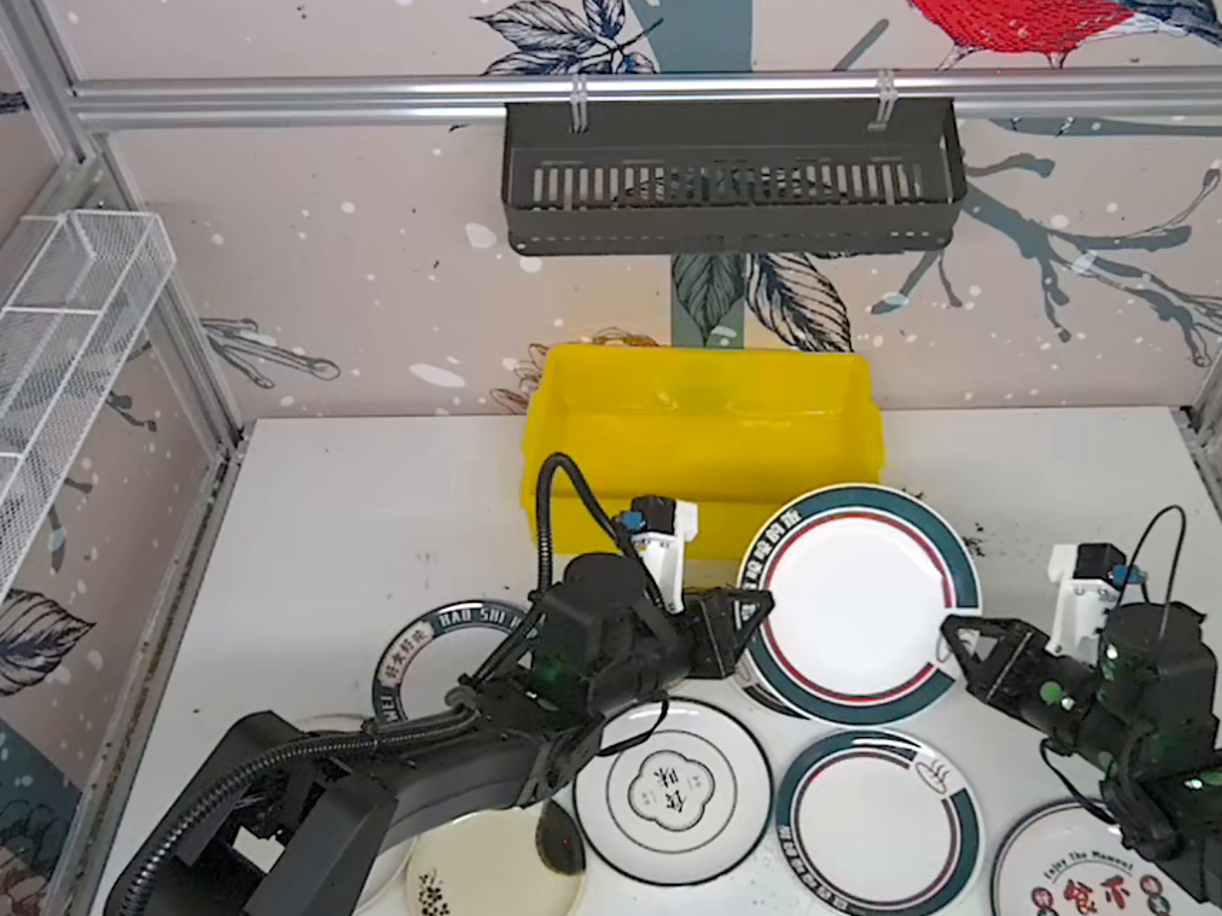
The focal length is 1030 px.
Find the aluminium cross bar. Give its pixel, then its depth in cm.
(1212, 86), 95.3 cm
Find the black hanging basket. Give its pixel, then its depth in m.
(687, 178), 1.097 m
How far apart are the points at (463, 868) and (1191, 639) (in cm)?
60.5
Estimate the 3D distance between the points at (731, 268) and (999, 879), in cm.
67.8
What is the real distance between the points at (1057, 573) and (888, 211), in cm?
38.0
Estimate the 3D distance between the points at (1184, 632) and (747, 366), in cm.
65.2
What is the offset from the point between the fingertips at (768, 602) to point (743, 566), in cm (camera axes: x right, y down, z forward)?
-2.2, -3.0, -0.7
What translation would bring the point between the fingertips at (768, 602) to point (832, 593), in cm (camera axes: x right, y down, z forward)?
5.4, -0.7, 0.3
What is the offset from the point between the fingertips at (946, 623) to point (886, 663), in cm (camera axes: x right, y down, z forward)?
-5.0, 3.3, -0.2
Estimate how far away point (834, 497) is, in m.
0.862
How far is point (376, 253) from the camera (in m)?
1.129
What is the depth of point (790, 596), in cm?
86.9
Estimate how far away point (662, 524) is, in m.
0.807
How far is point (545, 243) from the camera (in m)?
0.947
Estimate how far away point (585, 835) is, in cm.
89.2
